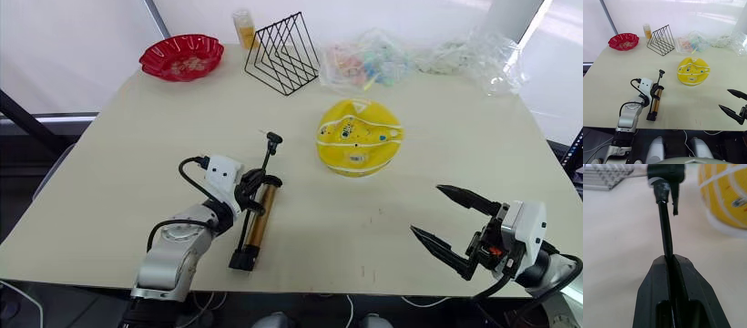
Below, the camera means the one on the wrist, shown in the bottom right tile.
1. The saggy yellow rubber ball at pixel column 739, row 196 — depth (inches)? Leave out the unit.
6.1
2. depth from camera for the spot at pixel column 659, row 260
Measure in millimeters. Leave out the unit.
90
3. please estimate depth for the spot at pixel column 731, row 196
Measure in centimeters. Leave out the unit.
16.1
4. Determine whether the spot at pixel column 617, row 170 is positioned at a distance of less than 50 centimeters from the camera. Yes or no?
Yes.
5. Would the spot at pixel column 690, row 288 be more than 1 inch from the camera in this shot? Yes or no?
Yes.
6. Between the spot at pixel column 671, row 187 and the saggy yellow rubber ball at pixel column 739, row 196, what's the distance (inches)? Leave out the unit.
3.7
